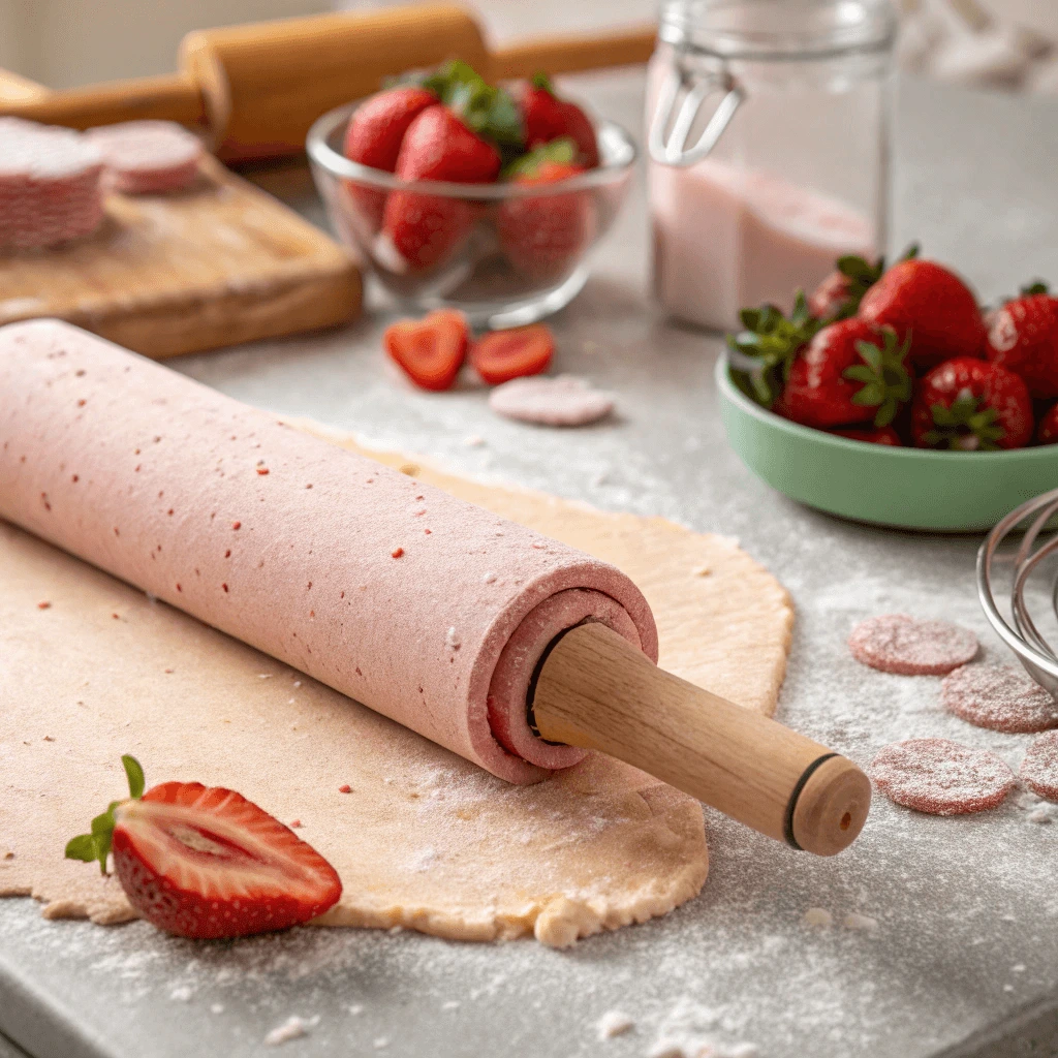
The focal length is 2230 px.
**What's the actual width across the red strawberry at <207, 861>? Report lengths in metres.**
0.031 m or so.

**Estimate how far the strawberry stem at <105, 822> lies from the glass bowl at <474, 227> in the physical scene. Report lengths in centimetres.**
Around 34.7 cm.

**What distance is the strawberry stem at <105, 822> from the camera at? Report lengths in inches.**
Depth: 18.2 in.

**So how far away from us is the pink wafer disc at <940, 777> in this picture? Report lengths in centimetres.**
52.0 cm or so.

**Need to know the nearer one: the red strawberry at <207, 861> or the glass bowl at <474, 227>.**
The red strawberry is closer to the camera.

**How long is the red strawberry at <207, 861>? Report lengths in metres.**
Around 0.053 m, longest side.

